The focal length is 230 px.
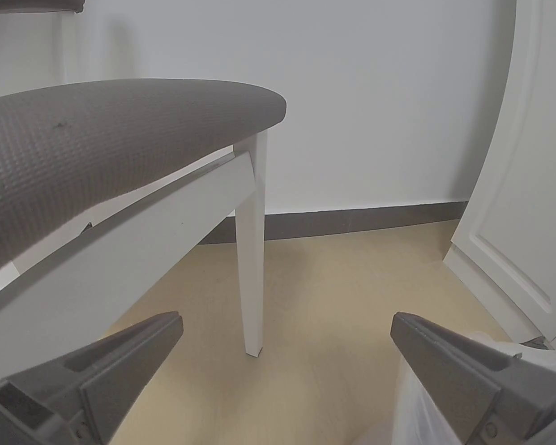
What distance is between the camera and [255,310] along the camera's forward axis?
1.103ft

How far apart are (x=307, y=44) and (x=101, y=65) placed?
466 millimetres

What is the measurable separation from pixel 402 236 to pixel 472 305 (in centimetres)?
33.1

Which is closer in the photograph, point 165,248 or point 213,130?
point 213,130

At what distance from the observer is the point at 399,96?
53.0cm

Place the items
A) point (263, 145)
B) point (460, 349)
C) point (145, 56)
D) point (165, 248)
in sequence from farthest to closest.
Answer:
1. point (145, 56)
2. point (263, 145)
3. point (165, 248)
4. point (460, 349)

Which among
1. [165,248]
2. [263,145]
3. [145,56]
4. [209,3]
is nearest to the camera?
[165,248]

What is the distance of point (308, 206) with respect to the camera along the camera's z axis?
2.236 ft

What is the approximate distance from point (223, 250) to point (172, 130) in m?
0.609

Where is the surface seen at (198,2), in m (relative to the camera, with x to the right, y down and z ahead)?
(-0.169, -0.444, 0.335)

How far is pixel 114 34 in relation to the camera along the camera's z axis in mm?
332

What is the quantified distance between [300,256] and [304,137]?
331 mm

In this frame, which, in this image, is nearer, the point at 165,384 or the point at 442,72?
the point at 165,384

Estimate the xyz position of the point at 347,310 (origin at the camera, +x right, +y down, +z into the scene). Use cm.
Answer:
(16.1, 20.7, 51.4)

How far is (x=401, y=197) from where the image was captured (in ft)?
2.409

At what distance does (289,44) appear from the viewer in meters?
0.422

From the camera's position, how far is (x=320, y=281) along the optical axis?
1.926 feet

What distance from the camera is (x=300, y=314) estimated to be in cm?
50.4

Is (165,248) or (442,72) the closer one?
(165,248)

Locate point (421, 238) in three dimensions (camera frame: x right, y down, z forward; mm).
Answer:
(517, 65, 754)

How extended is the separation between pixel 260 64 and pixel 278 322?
1.848 feet

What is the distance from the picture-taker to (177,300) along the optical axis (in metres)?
0.507

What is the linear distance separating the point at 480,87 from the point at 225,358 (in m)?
1.053
